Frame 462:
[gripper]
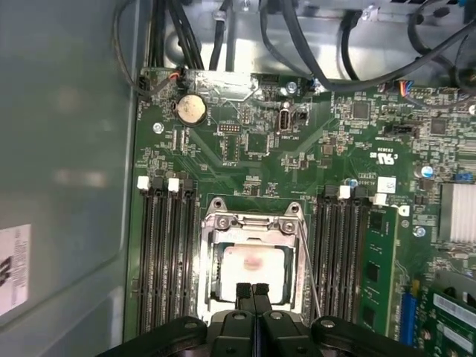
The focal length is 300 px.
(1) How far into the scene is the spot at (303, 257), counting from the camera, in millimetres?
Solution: 213
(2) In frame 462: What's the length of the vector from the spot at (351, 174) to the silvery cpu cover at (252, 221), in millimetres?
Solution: 80
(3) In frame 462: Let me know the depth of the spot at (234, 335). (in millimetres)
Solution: 96
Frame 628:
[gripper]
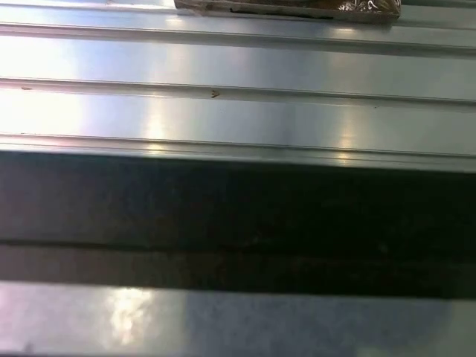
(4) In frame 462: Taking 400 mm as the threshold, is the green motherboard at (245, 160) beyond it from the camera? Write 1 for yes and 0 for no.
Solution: 0
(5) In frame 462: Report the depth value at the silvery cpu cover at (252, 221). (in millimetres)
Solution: 208
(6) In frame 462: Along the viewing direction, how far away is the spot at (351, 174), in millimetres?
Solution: 214
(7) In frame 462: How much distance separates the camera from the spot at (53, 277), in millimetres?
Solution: 129
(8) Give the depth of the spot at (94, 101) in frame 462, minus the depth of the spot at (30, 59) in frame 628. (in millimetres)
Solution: -53
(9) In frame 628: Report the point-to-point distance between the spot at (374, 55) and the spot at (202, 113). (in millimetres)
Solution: 132
